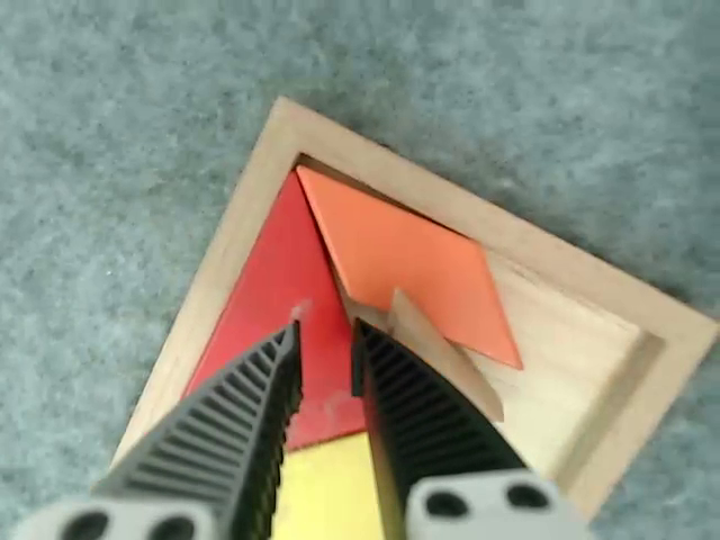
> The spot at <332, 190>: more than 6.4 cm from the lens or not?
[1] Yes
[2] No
[1] Yes
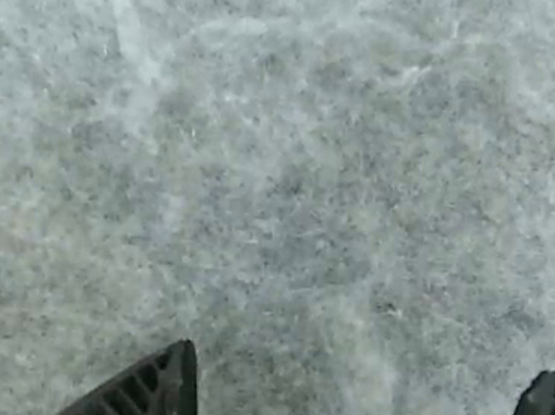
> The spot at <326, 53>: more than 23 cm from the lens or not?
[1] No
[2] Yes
[1] No
